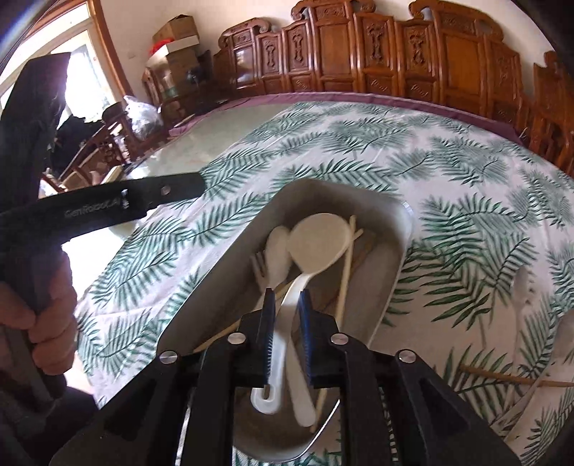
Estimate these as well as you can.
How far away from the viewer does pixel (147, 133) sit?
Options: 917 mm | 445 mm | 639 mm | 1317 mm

1317 mm

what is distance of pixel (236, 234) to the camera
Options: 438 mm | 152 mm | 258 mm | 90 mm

258 mm

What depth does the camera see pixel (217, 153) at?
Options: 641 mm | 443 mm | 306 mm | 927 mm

443 mm

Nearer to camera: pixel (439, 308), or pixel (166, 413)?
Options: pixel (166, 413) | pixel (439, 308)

pixel (166, 413)

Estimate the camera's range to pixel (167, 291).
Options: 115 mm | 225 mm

225 mm

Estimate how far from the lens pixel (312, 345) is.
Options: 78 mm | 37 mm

78 mm

